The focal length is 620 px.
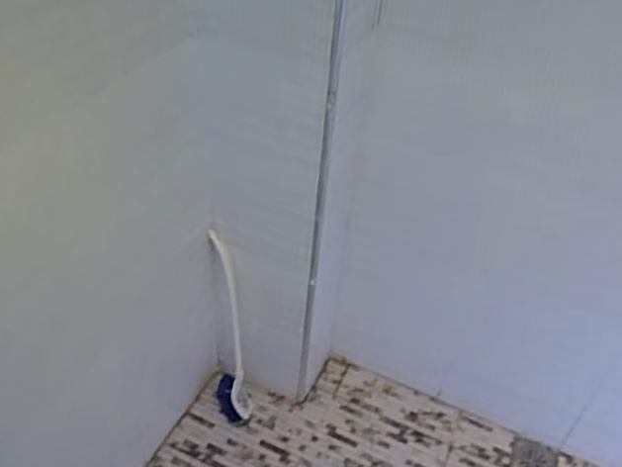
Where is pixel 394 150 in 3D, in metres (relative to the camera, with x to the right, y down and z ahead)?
(0.151, -0.151, 1.126)

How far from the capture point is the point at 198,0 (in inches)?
35.05

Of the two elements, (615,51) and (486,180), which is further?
(486,180)

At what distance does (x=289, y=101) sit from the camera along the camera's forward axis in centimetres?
98.2

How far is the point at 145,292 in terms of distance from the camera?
1.27 metres

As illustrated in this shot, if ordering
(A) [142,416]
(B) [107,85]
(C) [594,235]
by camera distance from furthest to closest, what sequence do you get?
(A) [142,416] > (C) [594,235] > (B) [107,85]

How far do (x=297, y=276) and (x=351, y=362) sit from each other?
418mm

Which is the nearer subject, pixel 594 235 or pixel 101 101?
pixel 101 101

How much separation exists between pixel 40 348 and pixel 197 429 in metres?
0.39

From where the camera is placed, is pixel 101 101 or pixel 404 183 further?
pixel 404 183

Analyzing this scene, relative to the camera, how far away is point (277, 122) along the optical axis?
101.0 cm

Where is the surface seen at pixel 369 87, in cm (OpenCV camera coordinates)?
(9.2, -23.0, 97.4)

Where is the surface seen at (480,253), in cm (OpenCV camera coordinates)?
(35.9, 4.3, 131.2)

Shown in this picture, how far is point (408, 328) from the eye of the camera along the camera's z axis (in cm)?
146.6

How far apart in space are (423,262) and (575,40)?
0.65 metres

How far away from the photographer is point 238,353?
1.39m

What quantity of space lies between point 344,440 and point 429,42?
924 mm

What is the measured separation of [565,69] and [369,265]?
2.106 feet

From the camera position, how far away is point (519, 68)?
34.93 inches

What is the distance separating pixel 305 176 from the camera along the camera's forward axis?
104.3 cm

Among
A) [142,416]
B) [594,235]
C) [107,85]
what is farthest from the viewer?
[142,416]

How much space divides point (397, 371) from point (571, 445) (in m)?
0.42

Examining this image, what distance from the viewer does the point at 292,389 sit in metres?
1.46
